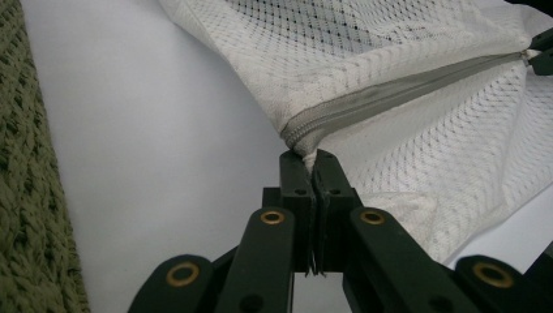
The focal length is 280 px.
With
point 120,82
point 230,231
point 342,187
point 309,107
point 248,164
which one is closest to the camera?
point 342,187

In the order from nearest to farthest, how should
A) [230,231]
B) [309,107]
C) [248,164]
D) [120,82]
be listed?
[309,107]
[230,231]
[248,164]
[120,82]

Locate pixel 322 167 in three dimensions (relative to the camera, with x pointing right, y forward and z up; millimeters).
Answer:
(15, 94, -4)

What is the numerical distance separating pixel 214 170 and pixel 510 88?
0.767ft

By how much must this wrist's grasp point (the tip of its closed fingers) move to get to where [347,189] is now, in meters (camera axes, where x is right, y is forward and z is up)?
(0.010, -0.034, -0.002)

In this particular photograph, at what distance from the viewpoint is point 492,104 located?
20.4 cm

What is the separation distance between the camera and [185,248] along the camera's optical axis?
0.131m

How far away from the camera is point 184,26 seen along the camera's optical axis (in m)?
0.228

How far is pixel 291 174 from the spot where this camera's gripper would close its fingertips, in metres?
0.023

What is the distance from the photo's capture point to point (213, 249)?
132 mm

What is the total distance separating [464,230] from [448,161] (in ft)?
0.154

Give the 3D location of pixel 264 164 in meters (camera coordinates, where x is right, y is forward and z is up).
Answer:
(-0.007, 0.166, -0.005)

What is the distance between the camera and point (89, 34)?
0.752 ft

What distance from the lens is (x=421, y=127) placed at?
17.8cm

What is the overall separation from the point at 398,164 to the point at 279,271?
128 millimetres

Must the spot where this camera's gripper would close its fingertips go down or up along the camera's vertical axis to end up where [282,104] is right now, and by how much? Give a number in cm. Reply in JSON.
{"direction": "up", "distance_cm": 2.7}

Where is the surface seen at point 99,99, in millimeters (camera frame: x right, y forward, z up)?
(-116, 185, 37)

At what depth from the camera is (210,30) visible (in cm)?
19.0

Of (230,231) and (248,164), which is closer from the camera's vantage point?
(230,231)

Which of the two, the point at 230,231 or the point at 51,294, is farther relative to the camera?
the point at 230,231

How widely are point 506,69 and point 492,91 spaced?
3.5 centimetres

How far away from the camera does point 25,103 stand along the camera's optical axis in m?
0.144

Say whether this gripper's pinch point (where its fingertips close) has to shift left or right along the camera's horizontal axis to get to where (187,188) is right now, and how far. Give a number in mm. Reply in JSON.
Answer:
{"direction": "left", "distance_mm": 57}

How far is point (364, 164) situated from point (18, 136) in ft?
0.523

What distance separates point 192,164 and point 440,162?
0.146 meters

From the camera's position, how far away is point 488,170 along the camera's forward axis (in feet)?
0.551

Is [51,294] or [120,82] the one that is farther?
[120,82]
